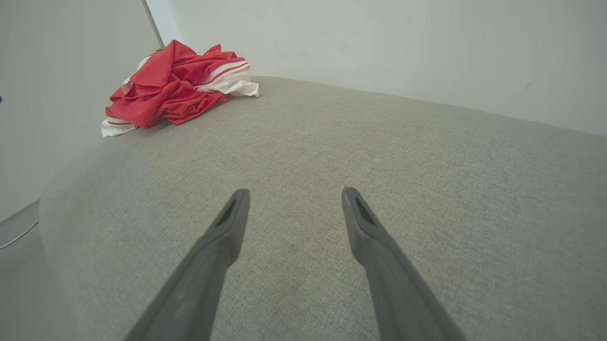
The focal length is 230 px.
Point [366, 155] is at a depth of 24.3 cm.
Seen from the camera, point [462, 44] lies further off than the garment at [175, 87] by about 5.5 cm.
Seen from the camera, of point [412, 75] and point [238, 130] the further one is point [412, 75].
